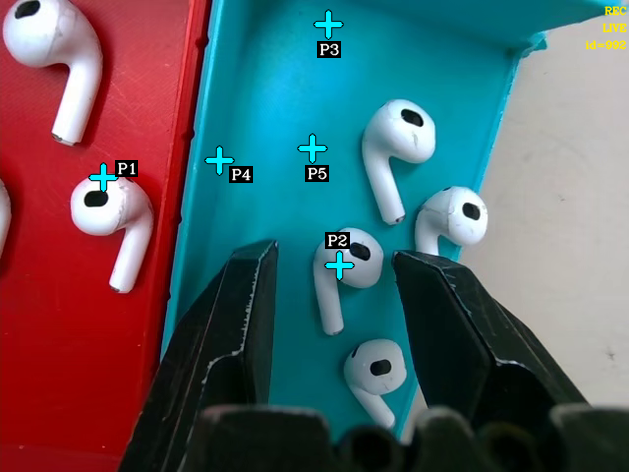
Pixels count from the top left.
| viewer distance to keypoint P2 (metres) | 0.10 |
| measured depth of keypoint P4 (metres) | 0.10 |
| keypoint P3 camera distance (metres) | 0.10 |
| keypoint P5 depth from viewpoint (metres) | 0.10 |
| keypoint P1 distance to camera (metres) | 0.09 |
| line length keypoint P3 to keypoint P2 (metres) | 0.06 |
